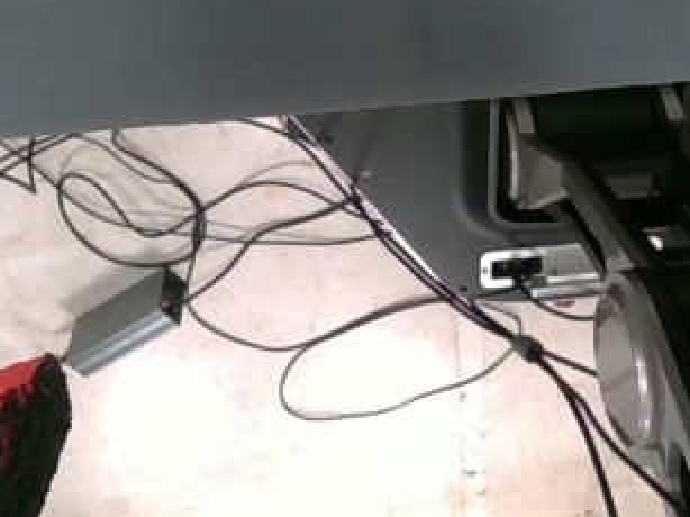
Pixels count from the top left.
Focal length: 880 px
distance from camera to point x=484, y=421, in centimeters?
167.9cm
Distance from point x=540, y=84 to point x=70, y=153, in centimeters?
113.6cm
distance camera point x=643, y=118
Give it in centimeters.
82.1cm
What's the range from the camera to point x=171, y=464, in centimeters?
173.0cm
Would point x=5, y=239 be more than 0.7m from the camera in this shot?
yes
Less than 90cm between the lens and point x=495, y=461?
no
